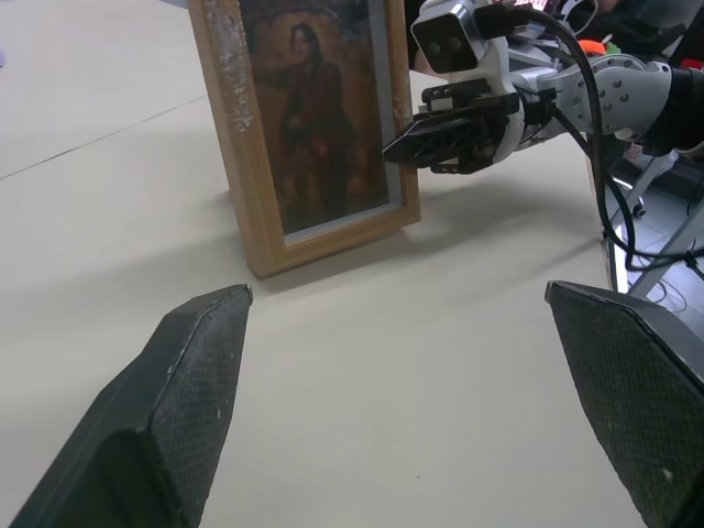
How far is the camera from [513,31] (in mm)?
241

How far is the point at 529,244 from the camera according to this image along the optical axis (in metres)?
0.322

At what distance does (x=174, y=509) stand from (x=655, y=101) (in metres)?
0.372

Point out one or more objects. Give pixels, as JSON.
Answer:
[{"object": "table", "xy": [419, 374]}]

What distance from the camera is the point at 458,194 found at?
354 mm

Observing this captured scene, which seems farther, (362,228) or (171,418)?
(362,228)

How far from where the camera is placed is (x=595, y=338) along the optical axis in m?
0.081

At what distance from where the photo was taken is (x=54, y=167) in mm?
303

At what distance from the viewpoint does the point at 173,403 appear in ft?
0.200

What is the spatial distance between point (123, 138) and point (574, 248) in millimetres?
367

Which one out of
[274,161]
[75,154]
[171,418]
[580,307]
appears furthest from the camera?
[75,154]

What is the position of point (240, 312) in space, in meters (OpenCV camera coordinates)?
(-0.024, 0.010, 0.092)

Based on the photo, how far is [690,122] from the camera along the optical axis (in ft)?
1.012

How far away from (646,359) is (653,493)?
0.020m

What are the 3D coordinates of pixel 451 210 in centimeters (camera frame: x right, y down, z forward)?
(7.7, -4.3, 33.6)

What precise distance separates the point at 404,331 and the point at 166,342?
7.05 inches

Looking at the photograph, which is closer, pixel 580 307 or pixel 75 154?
pixel 580 307

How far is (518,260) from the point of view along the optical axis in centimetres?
30.6
